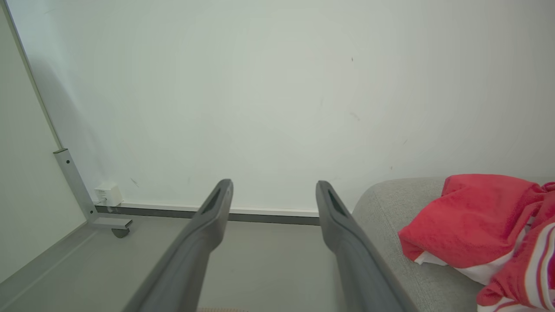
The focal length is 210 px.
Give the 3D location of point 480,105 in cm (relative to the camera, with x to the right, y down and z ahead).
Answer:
(58.6, -19.4, 57.9)

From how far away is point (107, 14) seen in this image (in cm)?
63.5

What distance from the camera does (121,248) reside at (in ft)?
2.63

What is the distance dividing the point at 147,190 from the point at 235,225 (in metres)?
0.42

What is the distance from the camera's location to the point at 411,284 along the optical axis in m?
0.27

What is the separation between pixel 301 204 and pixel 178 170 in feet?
1.67

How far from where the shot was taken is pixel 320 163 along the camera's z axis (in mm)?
741

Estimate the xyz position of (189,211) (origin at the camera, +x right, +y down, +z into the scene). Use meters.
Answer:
(-0.379, 0.167, 0.922)

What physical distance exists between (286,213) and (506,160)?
0.75 meters

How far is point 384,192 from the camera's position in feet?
1.46

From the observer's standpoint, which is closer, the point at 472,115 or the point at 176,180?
the point at 472,115

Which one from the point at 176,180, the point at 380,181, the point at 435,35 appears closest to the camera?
the point at 435,35

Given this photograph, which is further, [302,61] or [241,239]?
[241,239]

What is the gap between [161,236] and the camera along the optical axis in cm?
84.8

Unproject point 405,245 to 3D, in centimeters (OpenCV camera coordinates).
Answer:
(17.8, 10.0, 28.8)

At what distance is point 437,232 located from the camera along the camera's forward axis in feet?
0.79

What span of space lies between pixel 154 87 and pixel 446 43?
88.7 centimetres

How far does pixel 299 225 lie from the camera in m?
0.87

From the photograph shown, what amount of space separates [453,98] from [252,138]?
0.62 m

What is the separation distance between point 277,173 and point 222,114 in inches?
11.20

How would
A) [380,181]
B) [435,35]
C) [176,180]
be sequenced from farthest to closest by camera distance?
[176,180] → [380,181] → [435,35]

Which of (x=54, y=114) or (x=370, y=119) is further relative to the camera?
(x=54, y=114)

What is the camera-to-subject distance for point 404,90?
0.60 m
